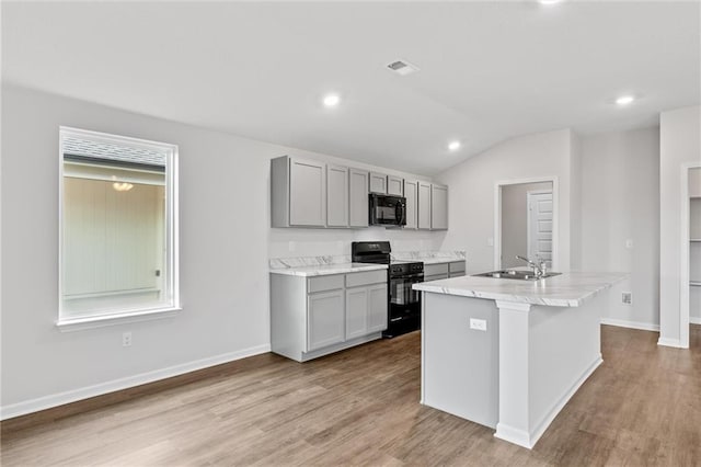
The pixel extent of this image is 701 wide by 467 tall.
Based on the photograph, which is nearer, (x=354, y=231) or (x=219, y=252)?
(x=219, y=252)

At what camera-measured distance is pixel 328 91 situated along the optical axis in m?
3.52

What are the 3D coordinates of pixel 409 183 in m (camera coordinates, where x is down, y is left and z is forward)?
(-0.72, -0.84, 5.67)

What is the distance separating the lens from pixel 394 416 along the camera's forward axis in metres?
2.77

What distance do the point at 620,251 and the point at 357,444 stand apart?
4.67 metres

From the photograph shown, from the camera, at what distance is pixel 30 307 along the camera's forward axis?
112 inches

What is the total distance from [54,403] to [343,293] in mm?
2568

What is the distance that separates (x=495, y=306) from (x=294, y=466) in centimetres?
153

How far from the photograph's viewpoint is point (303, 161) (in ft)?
14.0

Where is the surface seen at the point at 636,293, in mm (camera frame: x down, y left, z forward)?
(777, -3730, 5148)

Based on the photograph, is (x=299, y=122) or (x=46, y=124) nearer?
(x=46, y=124)

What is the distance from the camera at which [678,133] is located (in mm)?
4359

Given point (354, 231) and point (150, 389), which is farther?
point (354, 231)

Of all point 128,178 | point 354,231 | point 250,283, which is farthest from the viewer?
point 354,231

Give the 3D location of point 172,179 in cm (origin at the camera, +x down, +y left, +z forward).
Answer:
(-50, 164, 365)

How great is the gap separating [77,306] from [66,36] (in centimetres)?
197

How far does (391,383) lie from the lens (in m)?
3.38

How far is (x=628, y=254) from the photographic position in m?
5.21

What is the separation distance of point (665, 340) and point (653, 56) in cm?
312

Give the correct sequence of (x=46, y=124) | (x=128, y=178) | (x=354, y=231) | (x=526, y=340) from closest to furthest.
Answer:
(x=526, y=340) < (x=46, y=124) < (x=128, y=178) < (x=354, y=231)

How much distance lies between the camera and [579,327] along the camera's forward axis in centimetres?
331

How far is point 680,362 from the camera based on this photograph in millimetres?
3822

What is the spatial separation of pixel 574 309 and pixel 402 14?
2551 millimetres
